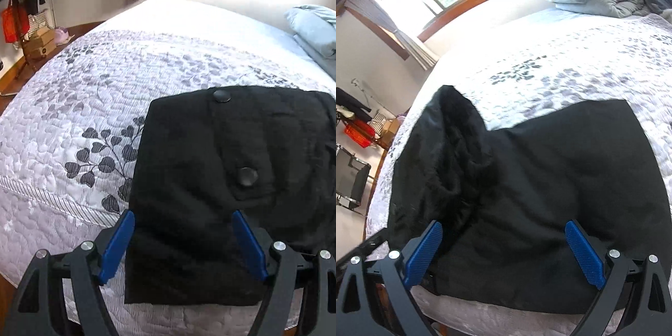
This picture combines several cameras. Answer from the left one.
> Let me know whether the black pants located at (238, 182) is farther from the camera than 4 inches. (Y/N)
Y
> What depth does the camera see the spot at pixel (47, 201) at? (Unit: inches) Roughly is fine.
7 inches
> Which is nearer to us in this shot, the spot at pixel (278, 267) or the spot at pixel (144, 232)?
the spot at pixel (278, 267)
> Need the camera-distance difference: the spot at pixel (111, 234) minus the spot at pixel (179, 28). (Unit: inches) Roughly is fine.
-17 inches
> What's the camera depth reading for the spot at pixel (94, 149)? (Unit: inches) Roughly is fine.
8 inches
